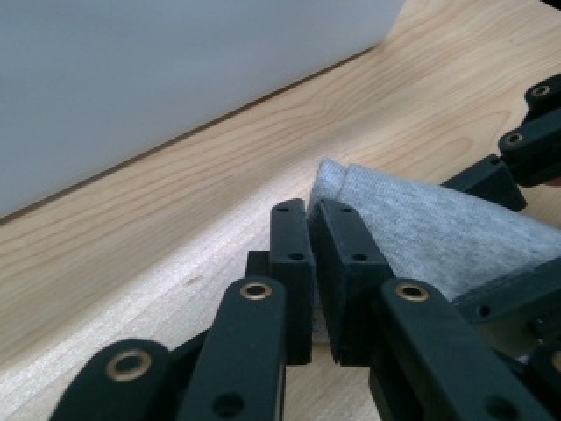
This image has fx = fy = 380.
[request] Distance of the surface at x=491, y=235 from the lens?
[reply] I'd say 10.1 centimeters.
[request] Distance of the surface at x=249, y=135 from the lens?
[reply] I'd say 16.9 centimeters.
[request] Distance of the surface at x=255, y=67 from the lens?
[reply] I'd say 16.1 centimeters.
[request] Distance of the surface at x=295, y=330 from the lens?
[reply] I'd say 7.2 centimeters.
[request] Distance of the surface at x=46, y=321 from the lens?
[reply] I'd say 10.5 centimeters.
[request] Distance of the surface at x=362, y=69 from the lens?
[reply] I'd say 22.5 centimeters.
